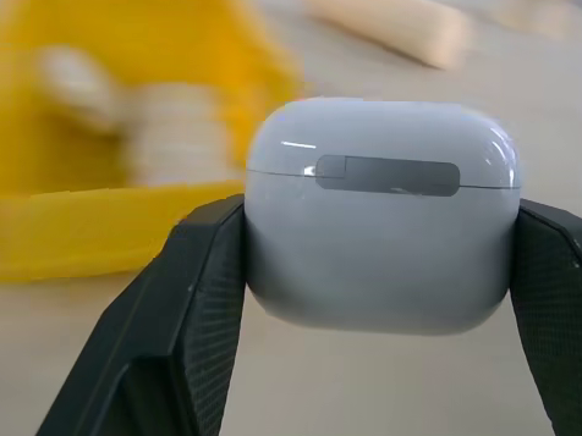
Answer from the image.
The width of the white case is 4.9 cm.
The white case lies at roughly 8.6 cm from the camera.
